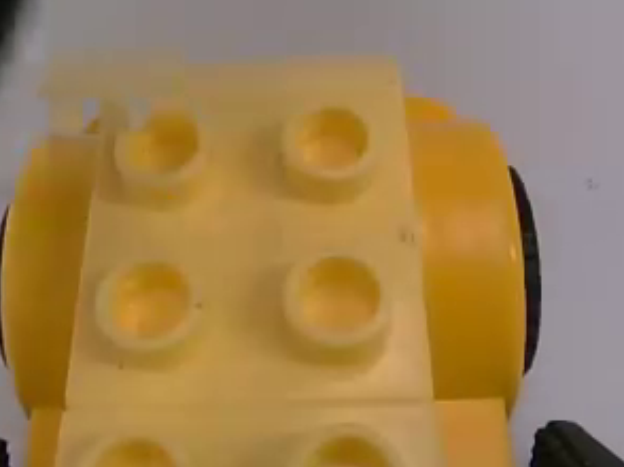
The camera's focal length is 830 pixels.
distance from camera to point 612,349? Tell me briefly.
That's 112 millimetres.
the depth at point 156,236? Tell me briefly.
I'd estimate 79 millimetres.
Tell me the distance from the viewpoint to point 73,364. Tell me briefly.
Looks like 74 millimetres.
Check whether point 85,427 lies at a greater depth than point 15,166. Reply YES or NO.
NO.
